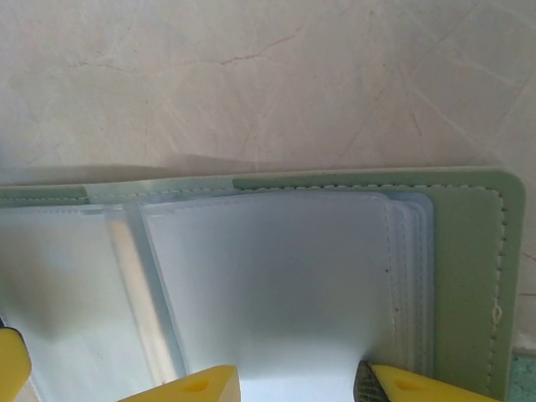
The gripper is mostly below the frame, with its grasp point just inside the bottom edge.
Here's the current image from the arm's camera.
### Is the green cover seen at <479, 201> on the gripper's right or left side?
right

### How far above or below the gripper's pointing line does the green cover seen at <479, 201> sit in the in-hand camera? Round it.
0.05 m up

